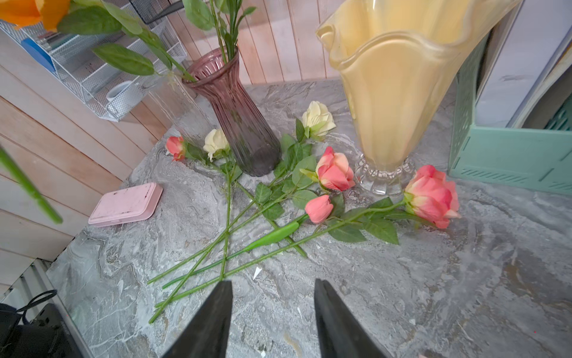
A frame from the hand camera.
**Question:** A vertical line sweeps across the photo from right to left. Which does it reach last, the large rose seen at (432, 199) or the purple vase seen at (253, 140)?
1) the purple vase 2) the large rose
**Answer:** 1

**Question:** At a constant speed, which of the large rose seen at (432, 199) or the purple vase seen at (253, 140) would the camera reach later if heading straight for it?
1) the purple vase 2) the large rose
**Answer:** 1

**Question:** After mirroring the image left-to-right, on which side of the gripper, right or left, would the large rose seen at (432, 199) sit?
1) left 2) right
**Answer:** 1

**Question:** If the marble seen at (467, 291) were pushed a little toward the right edge of the frame, would it get farther from the centre?
1) yes 2) no
**Answer:** 1

**Question:** If the picture were gradually cropped from its right side, which of the marble seen at (467, 291) or the purple vase seen at (253, 140) would survive longer?
1) the marble 2) the purple vase
**Answer:** 2

**Question:** If you scatter-plot the objects' pixel coordinates on matplotlib's default y-up axes without inverting them, which of the large rose seen at (432, 199) or the purple vase seen at (253, 140) is plotted higher?
1) the large rose 2) the purple vase
**Answer:** 1

